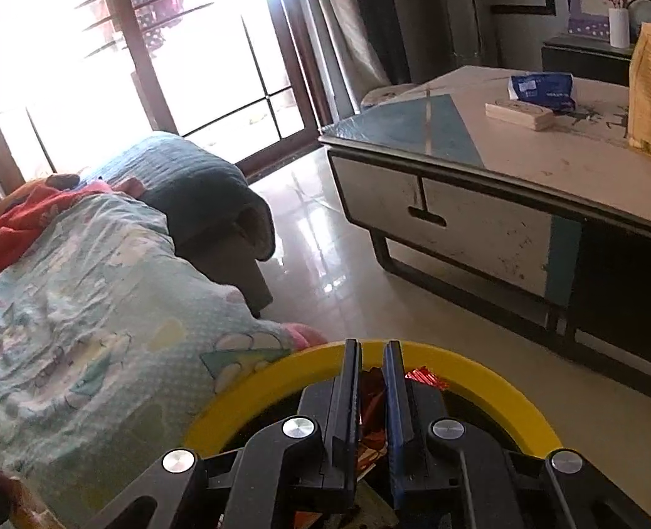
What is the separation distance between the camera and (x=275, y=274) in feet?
4.318

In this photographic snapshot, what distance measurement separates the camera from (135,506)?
0.058 m

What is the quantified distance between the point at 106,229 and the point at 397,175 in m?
0.581

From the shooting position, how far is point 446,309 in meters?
0.965

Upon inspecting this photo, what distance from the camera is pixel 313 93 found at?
6.675 ft

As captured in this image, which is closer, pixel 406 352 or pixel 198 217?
pixel 406 352

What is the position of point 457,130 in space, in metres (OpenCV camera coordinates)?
(0.278, -0.289, 0.755)

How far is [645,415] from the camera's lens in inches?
20.96

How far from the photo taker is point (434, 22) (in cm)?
184.3

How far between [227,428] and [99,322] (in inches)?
6.42

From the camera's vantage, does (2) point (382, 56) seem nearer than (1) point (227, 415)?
No

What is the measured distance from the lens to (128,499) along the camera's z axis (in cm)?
5.9

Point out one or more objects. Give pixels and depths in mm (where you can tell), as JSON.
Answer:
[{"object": "low coffee table", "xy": [594, 197], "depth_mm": 462}, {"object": "red wrapper", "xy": [424, 379]}]

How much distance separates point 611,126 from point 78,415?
0.959 metres

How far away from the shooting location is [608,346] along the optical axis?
634mm

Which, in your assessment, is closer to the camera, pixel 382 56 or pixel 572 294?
pixel 572 294

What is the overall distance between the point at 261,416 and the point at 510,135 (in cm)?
68.6

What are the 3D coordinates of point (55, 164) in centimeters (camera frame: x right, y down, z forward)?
(-131.3, -46.0, 146.8)
